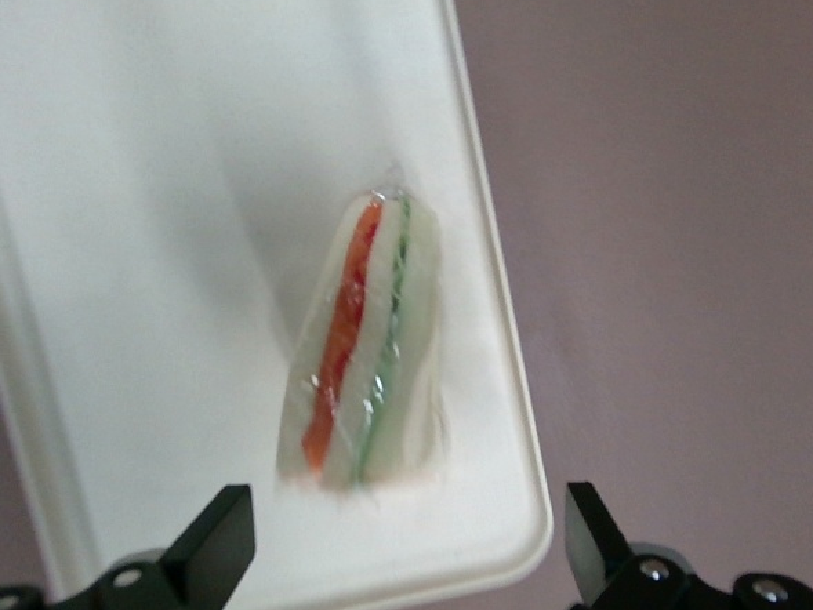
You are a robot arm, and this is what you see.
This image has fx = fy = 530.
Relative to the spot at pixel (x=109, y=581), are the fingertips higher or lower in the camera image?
Higher.

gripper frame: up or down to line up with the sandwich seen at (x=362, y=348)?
Up.

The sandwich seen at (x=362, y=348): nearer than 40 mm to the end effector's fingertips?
No.

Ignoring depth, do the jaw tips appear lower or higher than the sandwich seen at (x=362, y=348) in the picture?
Lower.

